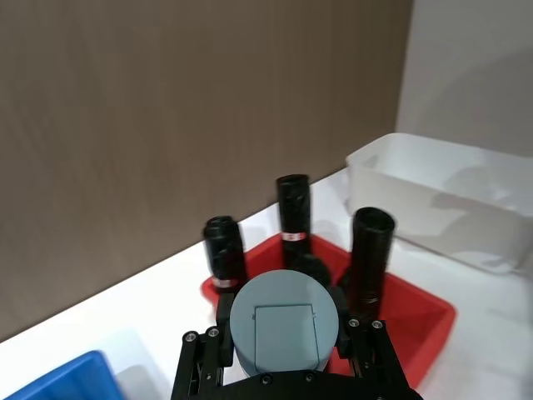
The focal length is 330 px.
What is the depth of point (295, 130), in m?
0.659
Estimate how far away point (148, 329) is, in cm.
43.3
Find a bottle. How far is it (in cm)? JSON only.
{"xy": [225, 249], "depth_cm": 34.2}
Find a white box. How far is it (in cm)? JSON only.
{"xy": [458, 199], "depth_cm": 45.2}
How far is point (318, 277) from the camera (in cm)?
27.0
